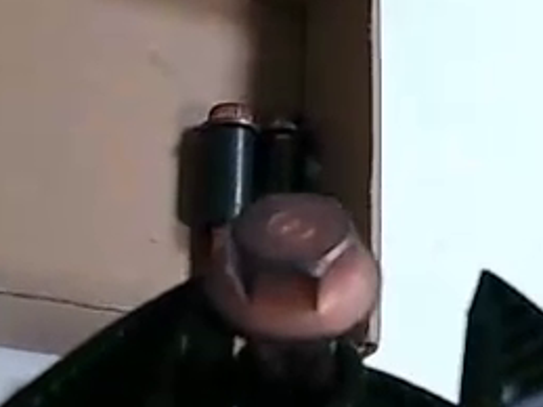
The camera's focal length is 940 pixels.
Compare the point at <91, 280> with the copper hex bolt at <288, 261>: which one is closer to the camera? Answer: The copper hex bolt at <288, 261>.
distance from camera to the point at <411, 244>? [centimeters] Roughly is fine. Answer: 37 centimeters.
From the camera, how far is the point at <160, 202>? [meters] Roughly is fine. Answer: 0.33 meters.
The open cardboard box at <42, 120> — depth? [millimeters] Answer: 332 millimeters.
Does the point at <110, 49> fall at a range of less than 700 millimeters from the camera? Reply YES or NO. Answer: YES.
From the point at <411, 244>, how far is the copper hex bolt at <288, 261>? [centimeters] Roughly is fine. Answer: 27 centimeters.
